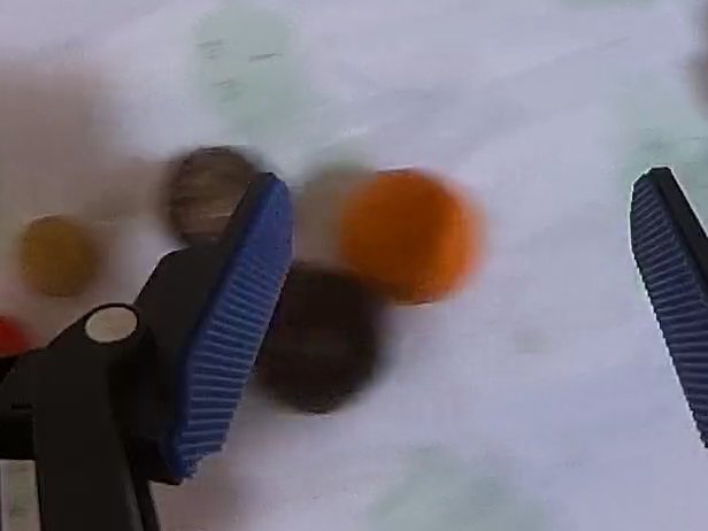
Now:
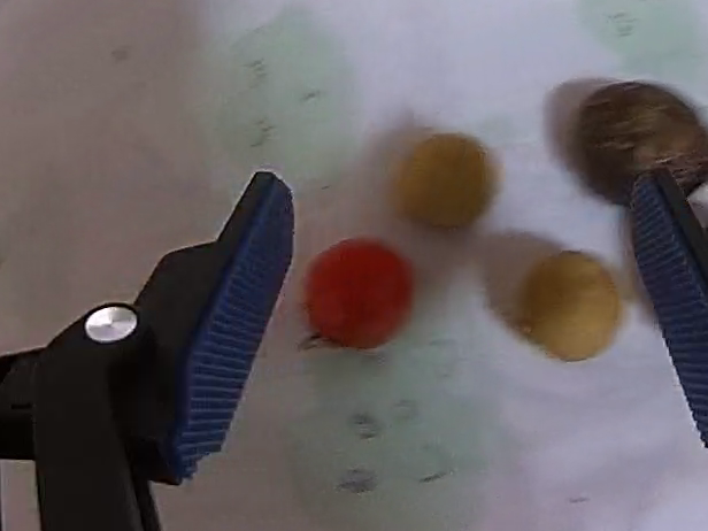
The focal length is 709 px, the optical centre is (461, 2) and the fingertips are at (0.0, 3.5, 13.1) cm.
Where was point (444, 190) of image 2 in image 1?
[55, 264]
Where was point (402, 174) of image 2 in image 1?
[26, 254]
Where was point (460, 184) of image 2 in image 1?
[68, 258]
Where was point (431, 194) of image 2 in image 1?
[48, 269]
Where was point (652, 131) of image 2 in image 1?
[198, 195]
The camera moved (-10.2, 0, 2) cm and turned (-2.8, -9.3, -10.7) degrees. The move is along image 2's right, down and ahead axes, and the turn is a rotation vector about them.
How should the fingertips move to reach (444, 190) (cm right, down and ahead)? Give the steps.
In image 1: (55, 264)
Lens distortion: too large to triangulate
Depth by eye ≈ 17.4 cm
Right of the camera = (x − centre x) × depth / focal length = (444 − 461) × 17.4 / 709 = -0.4 cm
Down from the camera = (y − centre y) × depth / focal length = (190 − 2) × 17.4 / 709 = 4.6 cm
From the fingertips = (right, down, depth) − fingertips = (-0.4, 4.6, 17.4) − (0.0, 3.5, 13.1) = (-0.4, 1.1, 4.3) cm
If I closed now, would that point be between the fingertips? no
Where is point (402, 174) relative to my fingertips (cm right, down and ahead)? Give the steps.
In image 1: (26, 254)
Lens distortion: too large to triangulate
Depth by eye ≈ 17.8 cm
Right of the camera = (x − centre x) × depth / focal length = (402 − 461) × 17.8 / 709 = -1.5 cm
Down from the camera = (y − centre y) × depth / focal length = (174 − 2) × 17.8 / 709 = 4.3 cm
From the fingertips = (right, down, depth) − fingertips = (-1.5, 4.3, 17.8) − (0.0, 3.5, 13.1) = (-1.5, 0.8, 4.7) cm
If I closed now, would that point be between the fingertips? no
